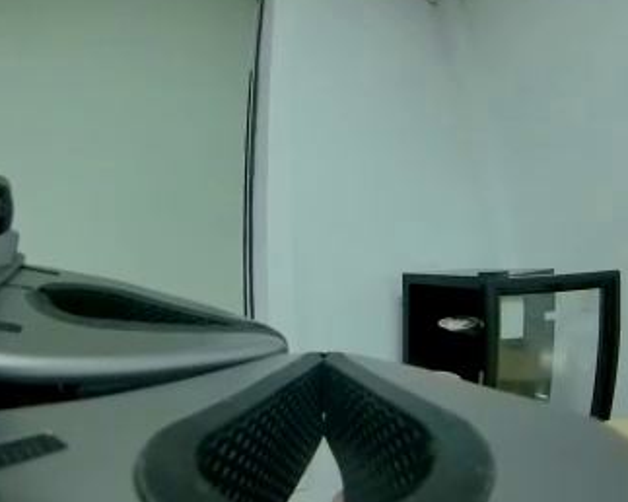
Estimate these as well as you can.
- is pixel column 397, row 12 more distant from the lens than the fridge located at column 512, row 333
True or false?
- true
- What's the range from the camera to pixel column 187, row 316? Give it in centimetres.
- Close to 11.8 cm.
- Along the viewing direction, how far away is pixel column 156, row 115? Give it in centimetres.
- 100.3 cm from the camera.
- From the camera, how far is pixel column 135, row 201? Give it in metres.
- Its depth is about 0.979 m.
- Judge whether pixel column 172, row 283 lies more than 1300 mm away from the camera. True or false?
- false
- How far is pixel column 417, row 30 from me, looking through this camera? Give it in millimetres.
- Around 1280 mm.
